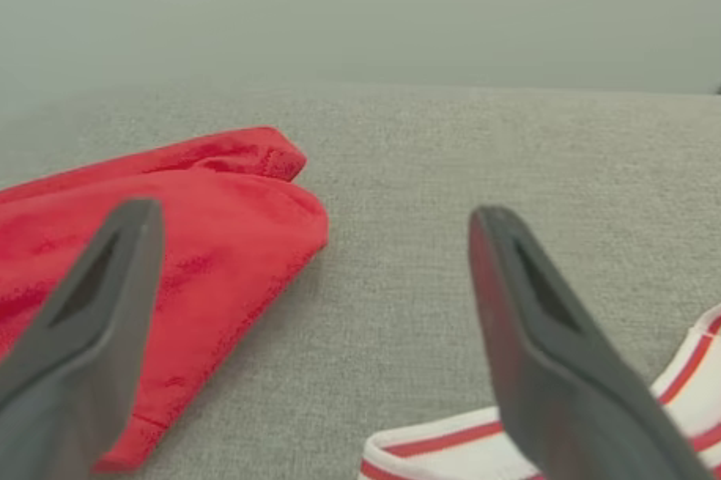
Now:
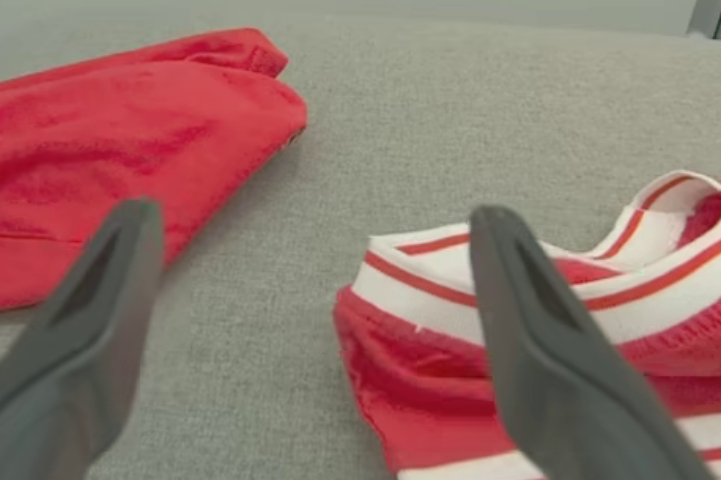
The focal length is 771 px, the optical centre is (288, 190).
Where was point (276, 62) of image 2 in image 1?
[293, 162]
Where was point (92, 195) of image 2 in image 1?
hidden
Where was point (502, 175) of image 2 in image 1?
hidden
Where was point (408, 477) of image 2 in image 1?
out of view
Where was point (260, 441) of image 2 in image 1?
out of view
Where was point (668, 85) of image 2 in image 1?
out of view
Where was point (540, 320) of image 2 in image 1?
on the gripper
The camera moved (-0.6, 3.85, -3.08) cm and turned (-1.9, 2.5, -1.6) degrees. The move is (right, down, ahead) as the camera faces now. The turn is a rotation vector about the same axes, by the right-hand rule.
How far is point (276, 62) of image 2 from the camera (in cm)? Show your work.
In image 1: (293, 162)
Lens distortion: small
With the camera's turn undone = (293, 162) rotated by (1.9, -2.5, 1.6) degrees = (260, 136)
Shift in y = 136 - 62 = 74 px
Pixels from centre = 136 - 190 = -54 px
Depth = (focal length × move down - pixels from centre × move ahead) / shift = (771 × 3.85 - (-54) × (-3.08)) / 74 = (2968.35 - 166.32) / 74 = 2802.03 / 74 = 37.9 cm
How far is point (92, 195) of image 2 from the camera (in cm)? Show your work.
In image 1: hidden, so can't triangulate
Depth ≈ 28.7 cm
